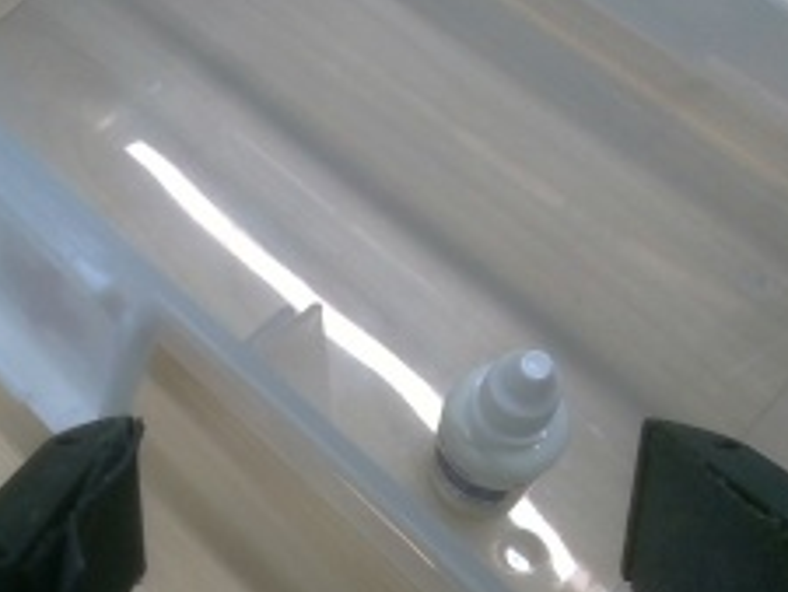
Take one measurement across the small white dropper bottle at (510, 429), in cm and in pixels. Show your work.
Actual span: about 3.0 cm
Edges: (439, 429), (565, 429)
Apparent span = 565 - 439 = 126 px
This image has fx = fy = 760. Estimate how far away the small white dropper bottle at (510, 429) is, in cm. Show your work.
Distance = focal length * actual span / apparent span = 760 * 3.0 / 126 = 18.1 cm
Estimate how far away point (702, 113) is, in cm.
27.0
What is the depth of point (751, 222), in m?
0.26
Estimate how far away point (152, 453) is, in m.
0.24
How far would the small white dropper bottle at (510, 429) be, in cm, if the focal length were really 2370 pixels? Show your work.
Distance = focal length * actual span / apparent span = 2370 * 3.0 / 126 = 56.4 cm
